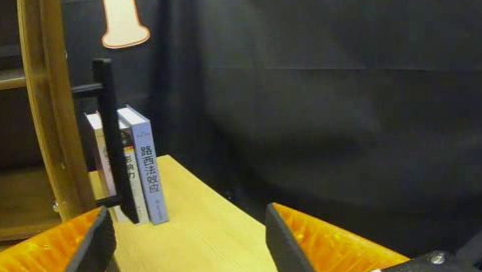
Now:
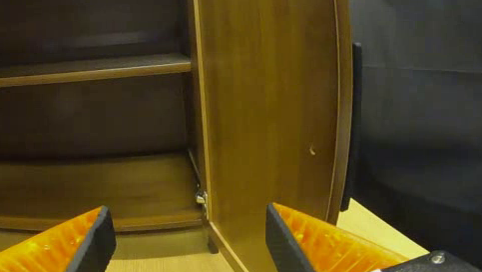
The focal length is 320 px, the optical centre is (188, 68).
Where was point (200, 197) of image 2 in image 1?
[56, 206]
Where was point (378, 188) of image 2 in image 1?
[264, 187]
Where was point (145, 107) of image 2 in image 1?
[11, 120]
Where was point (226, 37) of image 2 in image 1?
[32, 52]
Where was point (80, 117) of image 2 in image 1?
out of view
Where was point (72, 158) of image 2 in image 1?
out of view
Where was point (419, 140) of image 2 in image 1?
[294, 137]
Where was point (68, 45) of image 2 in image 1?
out of view
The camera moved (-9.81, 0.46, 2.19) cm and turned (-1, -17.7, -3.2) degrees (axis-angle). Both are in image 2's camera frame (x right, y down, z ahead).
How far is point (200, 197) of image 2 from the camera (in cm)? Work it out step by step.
Same point in image 1: (56, 206)
Lens distortion: too large to triangulate
Depth ≈ 46.6 cm
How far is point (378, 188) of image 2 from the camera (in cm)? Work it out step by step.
Same point in image 1: (264, 187)
Lens distortion: too large to triangulate
Depth ≈ 74.8 cm
